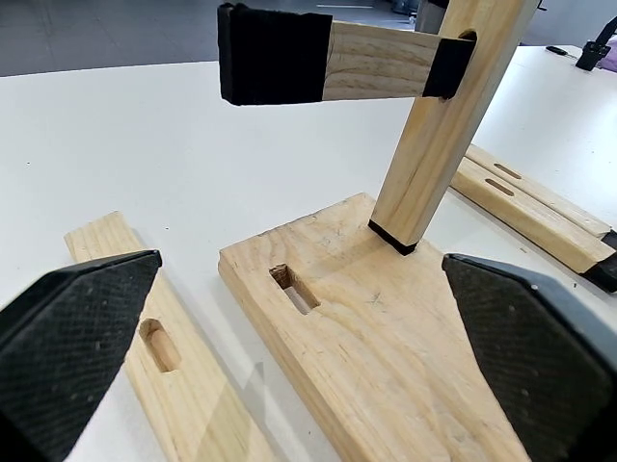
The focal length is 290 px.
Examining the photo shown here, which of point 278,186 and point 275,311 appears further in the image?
point 278,186

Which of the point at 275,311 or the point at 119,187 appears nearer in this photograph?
the point at 275,311

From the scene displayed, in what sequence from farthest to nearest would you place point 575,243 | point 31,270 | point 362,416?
point 575,243
point 31,270
point 362,416

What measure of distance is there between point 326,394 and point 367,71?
14.2 cm

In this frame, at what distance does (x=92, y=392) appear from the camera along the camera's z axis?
0.07m

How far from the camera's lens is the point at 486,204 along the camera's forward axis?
0.29 metres

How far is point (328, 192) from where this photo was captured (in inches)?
11.30

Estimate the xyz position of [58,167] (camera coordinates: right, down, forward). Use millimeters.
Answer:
(-221, -69, 257)

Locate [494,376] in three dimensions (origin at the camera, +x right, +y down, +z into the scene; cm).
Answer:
(4.4, 3.1, 7.0)

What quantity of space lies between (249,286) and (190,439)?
0.254ft

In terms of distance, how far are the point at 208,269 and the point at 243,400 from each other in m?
0.09

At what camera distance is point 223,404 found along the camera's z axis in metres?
0.14

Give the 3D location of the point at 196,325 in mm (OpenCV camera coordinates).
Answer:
(-69, 48, 178)

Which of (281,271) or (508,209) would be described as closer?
(281,271)

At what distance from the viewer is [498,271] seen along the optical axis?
0.07 meters

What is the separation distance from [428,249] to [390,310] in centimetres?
6.7

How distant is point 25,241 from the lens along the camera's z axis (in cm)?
20.2

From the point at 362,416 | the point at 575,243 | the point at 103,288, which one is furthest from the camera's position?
the point at 575,243

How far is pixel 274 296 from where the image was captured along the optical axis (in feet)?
0.56

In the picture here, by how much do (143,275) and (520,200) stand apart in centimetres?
32.5

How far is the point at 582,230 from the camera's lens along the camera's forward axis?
259 mm

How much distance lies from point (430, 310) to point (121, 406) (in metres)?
0.17

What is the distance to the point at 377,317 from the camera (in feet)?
0.56
